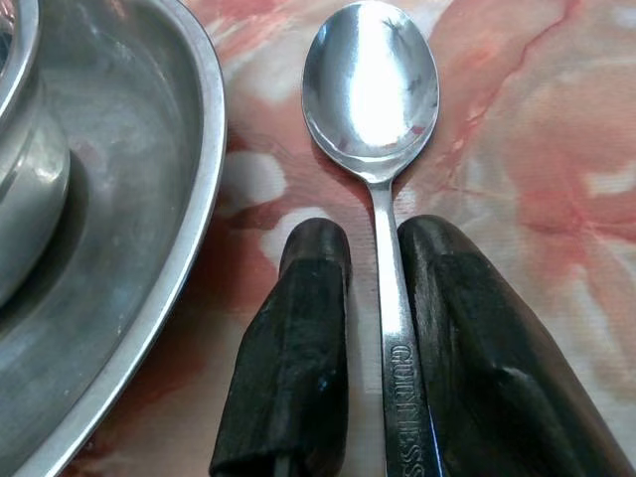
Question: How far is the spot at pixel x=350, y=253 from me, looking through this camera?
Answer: 0.101 metres

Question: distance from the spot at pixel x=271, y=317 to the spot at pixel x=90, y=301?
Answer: 0.064 metres

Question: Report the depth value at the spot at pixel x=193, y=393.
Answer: 0.089 metres

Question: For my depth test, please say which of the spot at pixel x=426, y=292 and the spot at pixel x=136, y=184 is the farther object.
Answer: The spot at pixel x=136, y=184

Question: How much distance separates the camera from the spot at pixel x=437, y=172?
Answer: 0.115 metres

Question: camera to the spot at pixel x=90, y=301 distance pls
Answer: 0.104 metres

